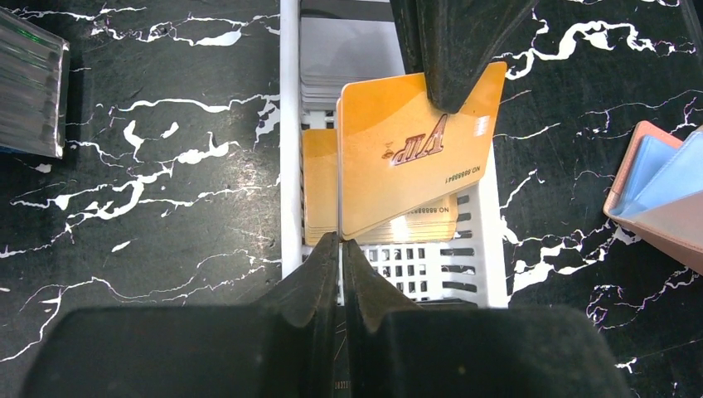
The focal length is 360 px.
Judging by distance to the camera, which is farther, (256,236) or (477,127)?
(256,236)

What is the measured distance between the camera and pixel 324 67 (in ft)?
0.655

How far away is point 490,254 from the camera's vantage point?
0.585ft

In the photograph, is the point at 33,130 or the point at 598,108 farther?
the point at 598,108

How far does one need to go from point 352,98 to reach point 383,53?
0.112 meters

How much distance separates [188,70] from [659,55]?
0.331m

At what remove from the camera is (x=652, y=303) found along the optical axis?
233 millimetres

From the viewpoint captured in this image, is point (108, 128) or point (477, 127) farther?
point (108, 128)

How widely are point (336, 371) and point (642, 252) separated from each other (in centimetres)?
21.7

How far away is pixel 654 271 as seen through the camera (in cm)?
23.6

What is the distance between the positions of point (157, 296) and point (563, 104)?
28.3 centimetres

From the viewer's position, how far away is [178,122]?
20.6 centimetres

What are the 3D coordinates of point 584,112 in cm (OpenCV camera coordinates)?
(16.6, -6.3, 24.6)

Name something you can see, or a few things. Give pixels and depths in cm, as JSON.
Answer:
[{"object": "white slotted basket", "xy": [288, 166], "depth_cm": 16.9}, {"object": "orange VIP card", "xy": [405, 157], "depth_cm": 13.3}]

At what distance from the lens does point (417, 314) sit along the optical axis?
0.033 metres

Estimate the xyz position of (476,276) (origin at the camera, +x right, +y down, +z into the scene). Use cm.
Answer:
(6.9, 3.9, 18.7)

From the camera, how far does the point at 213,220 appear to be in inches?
7.91

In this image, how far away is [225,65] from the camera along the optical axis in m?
0.214
